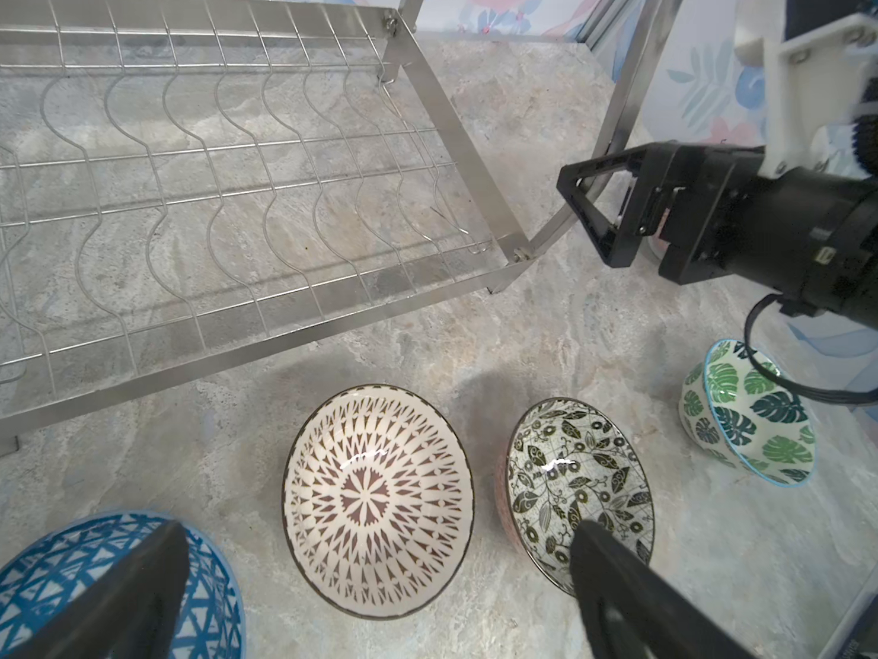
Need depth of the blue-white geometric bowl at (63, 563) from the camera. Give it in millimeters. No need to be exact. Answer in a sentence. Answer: The camera is separated from the blue-white geometric bowl at (63, 563) by 192 millimetres.
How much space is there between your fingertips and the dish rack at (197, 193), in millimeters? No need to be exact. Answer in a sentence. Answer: From the fingertips, the distance to the dish rack comes to 317 millimetres.
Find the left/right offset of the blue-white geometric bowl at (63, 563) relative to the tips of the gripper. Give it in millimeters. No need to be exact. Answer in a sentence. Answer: The off-center distance of the blue-white geometric bowl at (63, 563) from the gripper centerline is 153 millimetres to the left.
